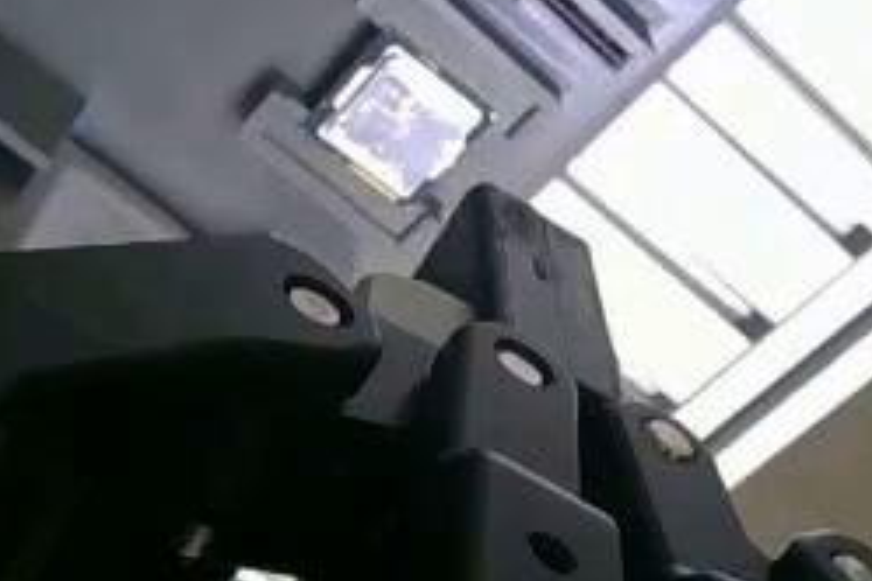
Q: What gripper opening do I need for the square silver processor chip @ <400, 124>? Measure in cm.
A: approximately 3.5 cm
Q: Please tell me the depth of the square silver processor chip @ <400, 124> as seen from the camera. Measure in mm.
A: approximately 357 mm
